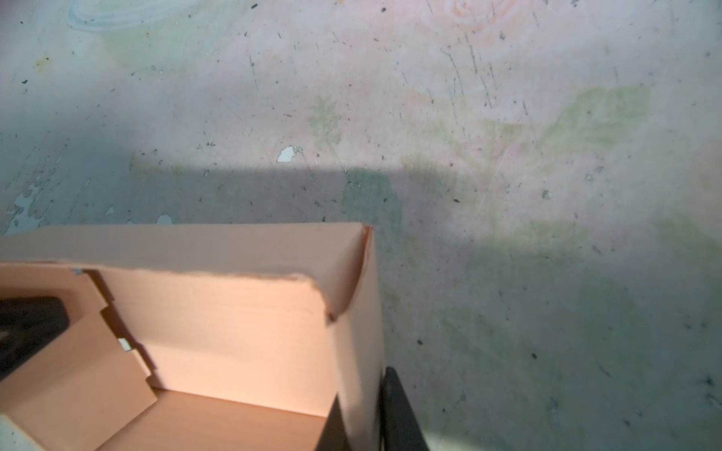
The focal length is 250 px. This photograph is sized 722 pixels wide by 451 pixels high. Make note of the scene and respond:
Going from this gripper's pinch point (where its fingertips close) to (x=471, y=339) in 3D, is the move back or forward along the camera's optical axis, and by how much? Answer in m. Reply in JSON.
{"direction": "forward", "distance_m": 0.029}

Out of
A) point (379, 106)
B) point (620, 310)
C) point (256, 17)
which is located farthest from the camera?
point (256, 17)

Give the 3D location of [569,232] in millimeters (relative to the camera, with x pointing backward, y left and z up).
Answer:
(-122, -96, 2)

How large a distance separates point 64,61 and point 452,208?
363 millimetres

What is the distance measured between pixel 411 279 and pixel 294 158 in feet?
0.331

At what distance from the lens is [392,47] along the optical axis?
159 mm

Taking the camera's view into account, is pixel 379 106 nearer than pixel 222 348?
No

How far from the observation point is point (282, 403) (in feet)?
0.408

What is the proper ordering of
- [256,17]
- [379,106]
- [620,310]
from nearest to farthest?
[620,310], [379,106], [256,17]

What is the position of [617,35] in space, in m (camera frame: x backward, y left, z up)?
(-0.131, -0.129, 0.097)

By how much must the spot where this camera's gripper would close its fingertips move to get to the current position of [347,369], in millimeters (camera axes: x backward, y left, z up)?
(35, 4, 21)

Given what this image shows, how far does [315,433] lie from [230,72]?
0.222m

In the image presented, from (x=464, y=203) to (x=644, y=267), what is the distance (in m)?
0.080

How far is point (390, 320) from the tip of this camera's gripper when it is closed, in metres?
0.042

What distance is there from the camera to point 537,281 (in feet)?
0.398

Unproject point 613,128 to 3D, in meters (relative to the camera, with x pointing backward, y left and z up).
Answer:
(-0.125, -0.120, 0.050)

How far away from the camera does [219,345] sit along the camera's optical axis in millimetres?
124

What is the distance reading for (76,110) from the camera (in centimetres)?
21.9

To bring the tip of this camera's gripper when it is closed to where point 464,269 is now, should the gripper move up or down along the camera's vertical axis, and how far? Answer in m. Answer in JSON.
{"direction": "up", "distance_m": 0.035}

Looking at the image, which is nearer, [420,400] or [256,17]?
[420,400]

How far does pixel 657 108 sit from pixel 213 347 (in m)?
0.241

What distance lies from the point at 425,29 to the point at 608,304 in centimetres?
16.9

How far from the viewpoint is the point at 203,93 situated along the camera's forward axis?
0.619 ft

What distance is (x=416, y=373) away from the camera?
0.126m

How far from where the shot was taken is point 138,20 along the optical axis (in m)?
0.219

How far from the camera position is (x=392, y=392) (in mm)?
79
